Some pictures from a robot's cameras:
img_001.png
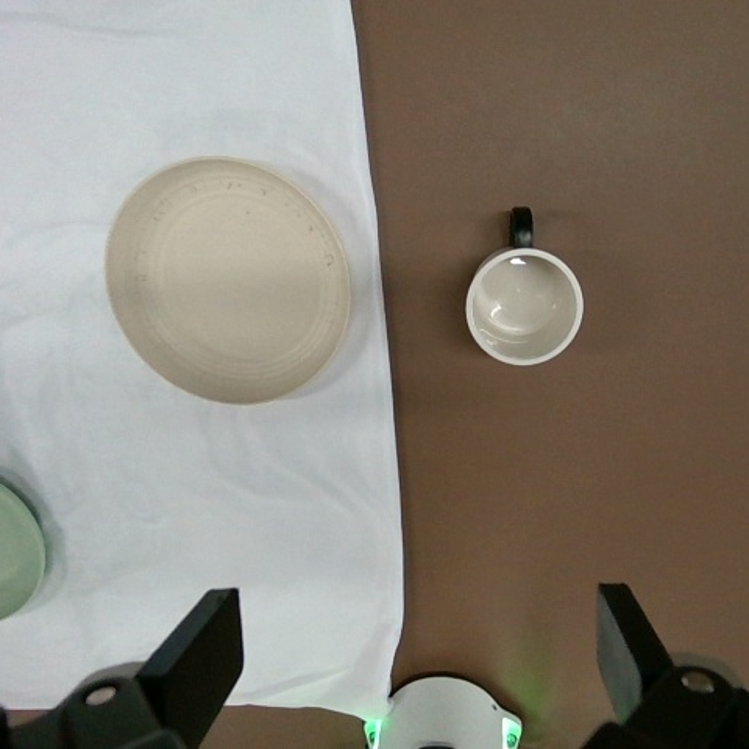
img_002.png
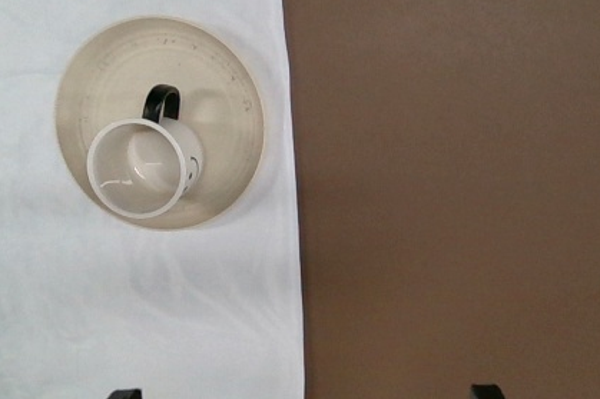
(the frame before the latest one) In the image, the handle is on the right.
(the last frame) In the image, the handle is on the left.
